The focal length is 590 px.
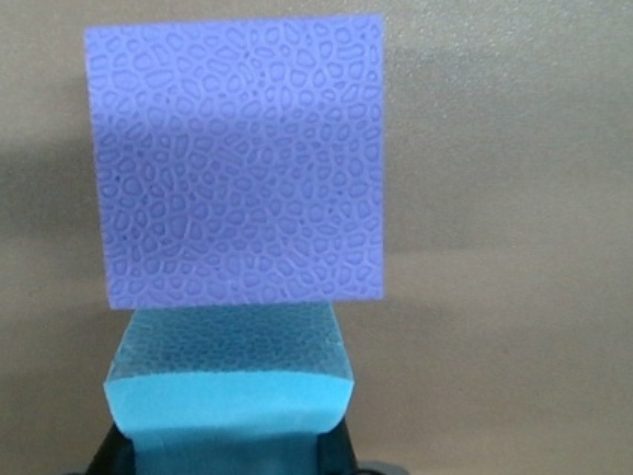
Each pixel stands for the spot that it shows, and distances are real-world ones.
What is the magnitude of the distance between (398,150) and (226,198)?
0.08 meters

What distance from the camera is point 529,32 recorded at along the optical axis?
0.578 ft

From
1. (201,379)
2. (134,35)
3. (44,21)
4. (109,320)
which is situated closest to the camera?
(134,35)

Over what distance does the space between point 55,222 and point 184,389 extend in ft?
0.27

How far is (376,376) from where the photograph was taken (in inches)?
7.83

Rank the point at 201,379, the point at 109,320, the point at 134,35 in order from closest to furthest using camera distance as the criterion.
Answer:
the point at 134,35
the point at 201,379
the point at 109,320

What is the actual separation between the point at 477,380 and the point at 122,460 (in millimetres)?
122

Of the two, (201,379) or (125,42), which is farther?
(201,379)

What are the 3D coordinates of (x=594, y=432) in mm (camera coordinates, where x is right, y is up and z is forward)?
(95, -67, 209)

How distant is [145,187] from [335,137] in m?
0.04

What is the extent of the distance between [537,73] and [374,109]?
0.286ft

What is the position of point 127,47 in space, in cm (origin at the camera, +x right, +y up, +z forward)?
(-3.7, 3.7, 11.0)

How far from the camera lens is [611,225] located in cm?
19.2

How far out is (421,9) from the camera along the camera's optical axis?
17.3 centimetres

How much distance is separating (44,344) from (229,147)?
0.380ft

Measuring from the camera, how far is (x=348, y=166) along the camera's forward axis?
0.12 m

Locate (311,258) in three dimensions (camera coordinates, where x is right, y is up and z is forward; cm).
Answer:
(-0.1, -0.4, 12.2)

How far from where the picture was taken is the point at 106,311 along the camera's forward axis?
18.7 centimetres

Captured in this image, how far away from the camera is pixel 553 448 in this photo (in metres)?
0.21

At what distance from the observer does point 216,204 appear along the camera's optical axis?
0.389 feet

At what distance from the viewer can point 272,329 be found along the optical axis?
0.14 m

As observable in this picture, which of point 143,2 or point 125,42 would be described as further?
point 143,2

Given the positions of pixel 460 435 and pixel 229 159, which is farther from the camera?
pixel 460 435
